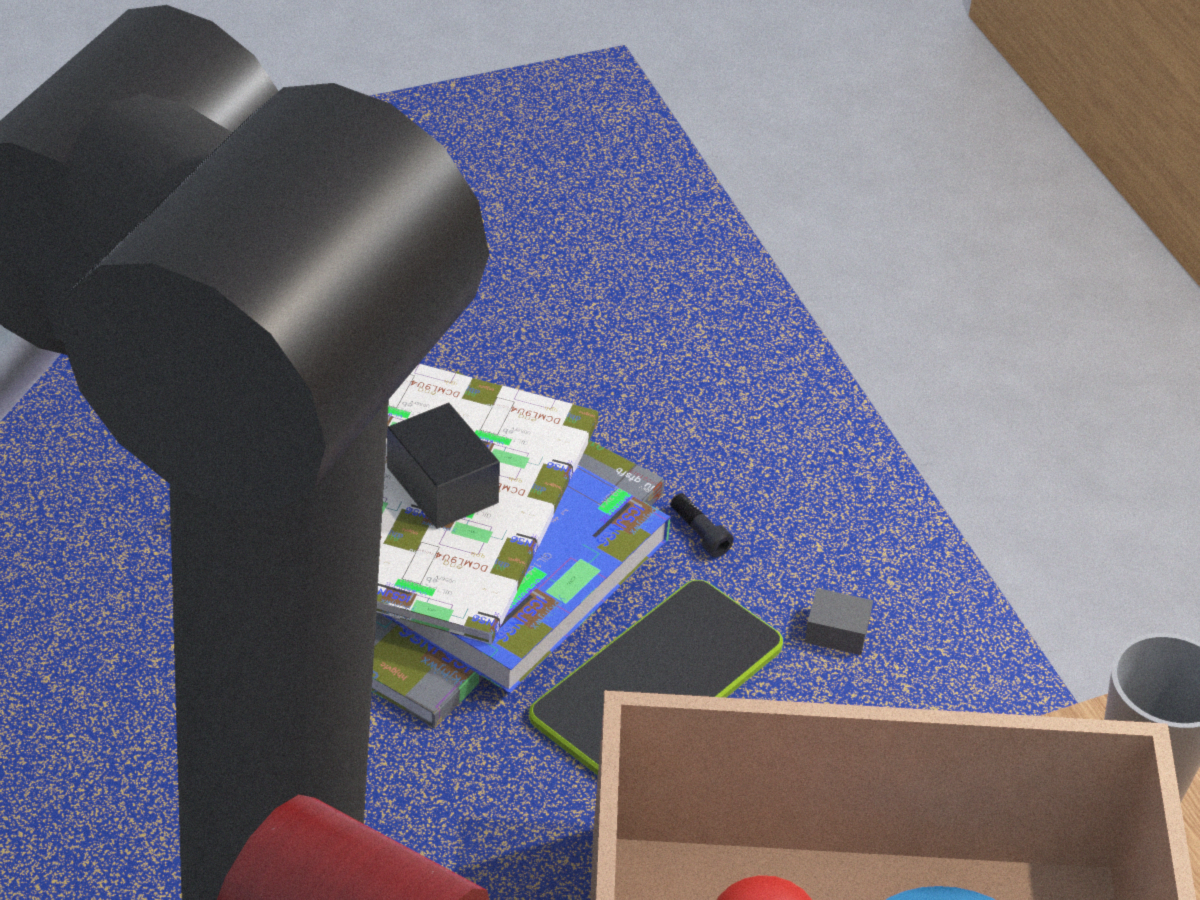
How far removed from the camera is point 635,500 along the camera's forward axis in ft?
5.149

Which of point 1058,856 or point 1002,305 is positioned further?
point 1002,305

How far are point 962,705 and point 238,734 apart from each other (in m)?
0.650

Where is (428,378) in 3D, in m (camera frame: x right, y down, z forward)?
(-0.110, -0.046, 1.624)

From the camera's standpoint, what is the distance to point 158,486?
1.606m

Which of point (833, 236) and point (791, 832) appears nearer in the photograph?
point (791, 832)

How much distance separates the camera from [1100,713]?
4.962ft

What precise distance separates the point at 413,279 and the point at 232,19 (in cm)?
273.8

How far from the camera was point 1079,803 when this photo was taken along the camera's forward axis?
4.555ft

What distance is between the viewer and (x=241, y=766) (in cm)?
98.1

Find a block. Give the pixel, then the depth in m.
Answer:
(838,621), 1.528 m

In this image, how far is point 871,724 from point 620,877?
0.171m

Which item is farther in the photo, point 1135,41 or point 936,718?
point 1135,41

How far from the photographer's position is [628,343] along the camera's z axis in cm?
172.5

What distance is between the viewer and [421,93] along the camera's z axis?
6.277 feet

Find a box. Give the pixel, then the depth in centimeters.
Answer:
(443, 465), 151.6 centimeters

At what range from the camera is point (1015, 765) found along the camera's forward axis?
4.486 ft

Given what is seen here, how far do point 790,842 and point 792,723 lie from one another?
104mm

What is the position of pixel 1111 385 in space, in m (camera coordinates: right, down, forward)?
(0.612, -0.077, 3.043)
